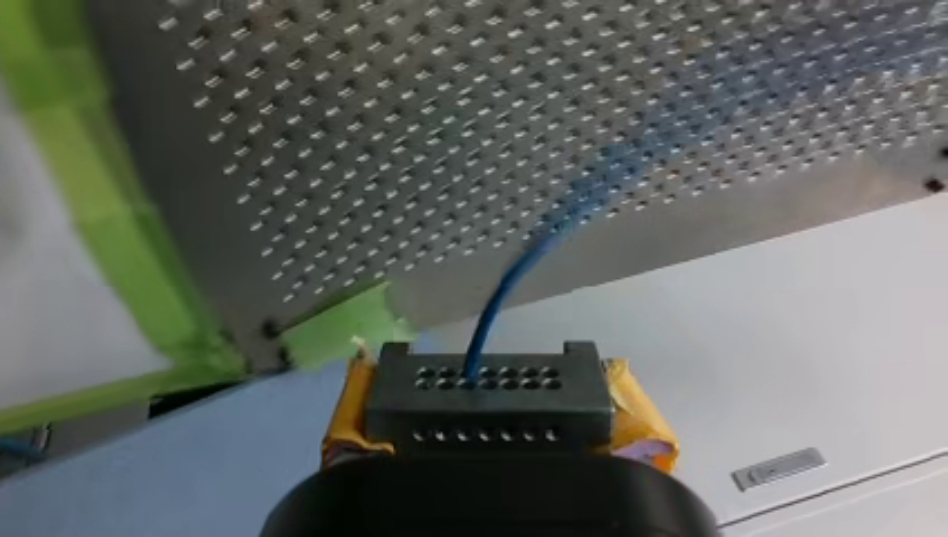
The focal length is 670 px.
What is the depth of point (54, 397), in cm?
45.4
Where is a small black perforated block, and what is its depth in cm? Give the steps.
Location: (535, 406)
Opposite edges: (370, 397), (609, 397)
Span in pixels = 609 − 370 = 239 px
Real span ≈ 4.0 cm
Depth = focal length × real span / span in pixels = 670 × 4.0 / 239 = 11.2 cm
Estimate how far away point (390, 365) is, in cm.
12.0
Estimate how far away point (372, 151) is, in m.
0.380
